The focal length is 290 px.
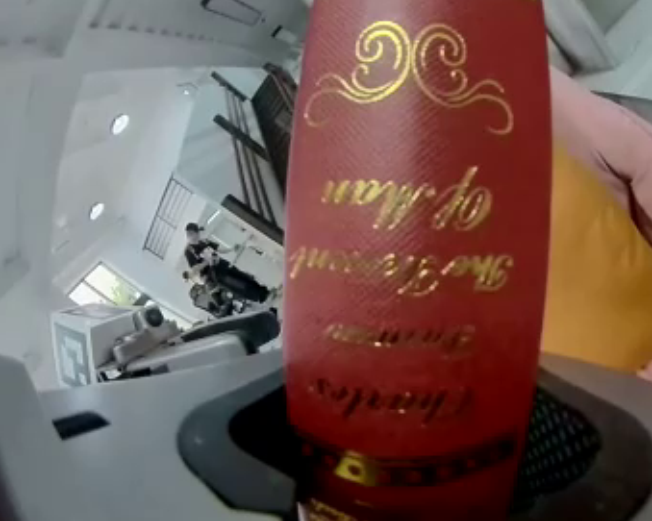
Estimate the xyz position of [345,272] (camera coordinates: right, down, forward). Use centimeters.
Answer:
(0.4, 0.3, 6.5)

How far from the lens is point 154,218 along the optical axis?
5.01 metres

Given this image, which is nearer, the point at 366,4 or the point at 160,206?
the point at 366,4

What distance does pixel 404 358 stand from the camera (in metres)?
0.06

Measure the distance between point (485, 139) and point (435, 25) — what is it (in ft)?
0.10

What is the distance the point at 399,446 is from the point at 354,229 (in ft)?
0.19

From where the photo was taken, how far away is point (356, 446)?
0.08 meters

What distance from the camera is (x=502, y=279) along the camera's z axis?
0.199 ft

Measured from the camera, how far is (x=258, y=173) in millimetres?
4670

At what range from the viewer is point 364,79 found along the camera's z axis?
0.182 ft

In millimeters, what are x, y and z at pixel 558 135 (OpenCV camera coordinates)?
(324, -173, 296)

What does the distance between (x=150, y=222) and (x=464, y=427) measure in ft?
19.66

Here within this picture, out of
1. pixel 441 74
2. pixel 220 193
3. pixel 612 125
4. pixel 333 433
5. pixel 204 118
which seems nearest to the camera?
pixel 441 74

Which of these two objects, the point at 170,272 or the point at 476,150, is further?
the point at 170,272

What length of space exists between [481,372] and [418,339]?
0.066ft

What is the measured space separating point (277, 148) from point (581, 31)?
5.03 metres

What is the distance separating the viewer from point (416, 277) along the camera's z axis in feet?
0.20

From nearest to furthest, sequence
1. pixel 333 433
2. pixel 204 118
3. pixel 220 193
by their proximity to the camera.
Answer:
pixel 333 433 → pixel 220 193 → pixel 204 118

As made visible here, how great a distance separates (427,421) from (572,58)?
0.69m

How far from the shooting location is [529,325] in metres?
0.07

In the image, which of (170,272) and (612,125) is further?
(170,272)

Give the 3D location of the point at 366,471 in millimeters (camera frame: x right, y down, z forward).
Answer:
(8, 61, 77)

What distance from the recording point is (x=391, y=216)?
0.06 m
